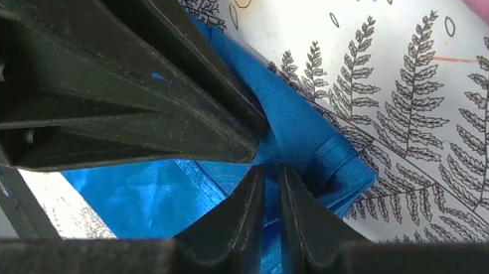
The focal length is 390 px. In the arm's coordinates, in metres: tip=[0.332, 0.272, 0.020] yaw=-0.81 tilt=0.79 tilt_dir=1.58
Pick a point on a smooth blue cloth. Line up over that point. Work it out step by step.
Smooth blue cloth: at (152, 199)
Where the gripper would land: (272, 173)
Gap right in the picture ≈ -0.089 m
Gap up in the picture ≈ -0.048 m
Picture right, in the arm's axes = (cos(yaw), sin(yaw)) = (cos(-0.81), sin(-0.81)) = (0.689, -0.724)
Picture up, in the arm's axes = (-sin(yaw), cos(yaw)) = (0.724, 0.689)
Move = gap right × picture right + gap up × picture up = -0.089 × (0.689, -0.724) + (-0.048) × (0.724, 0.689) = (-0.096, 0.031) m
Goal = tip + move = (0.332, 0.272) + (-0.096, 0.031) = (0.236, 0.303) m
Length of the move = √((-0.096)² + 0.031²) = 0.101 m
Lined up already (within 0.02 m)? 0.101 ≥ 0.02, so no
